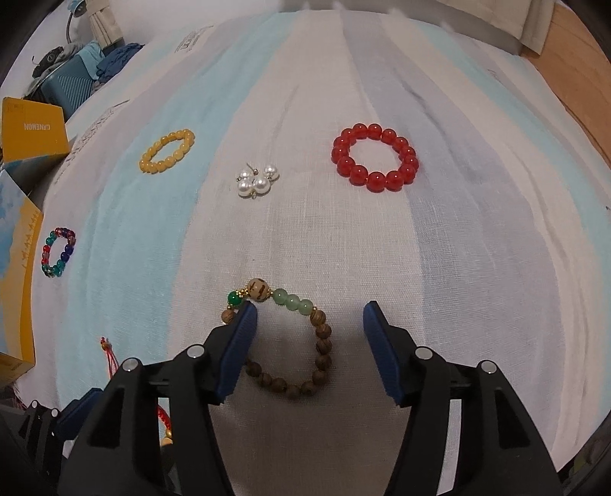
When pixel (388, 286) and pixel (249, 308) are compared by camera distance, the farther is pixel (388, 286).
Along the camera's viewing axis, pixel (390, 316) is 120 millimeters out.
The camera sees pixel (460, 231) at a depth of 143 millimeters.
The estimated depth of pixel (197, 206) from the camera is 155 millimeters.
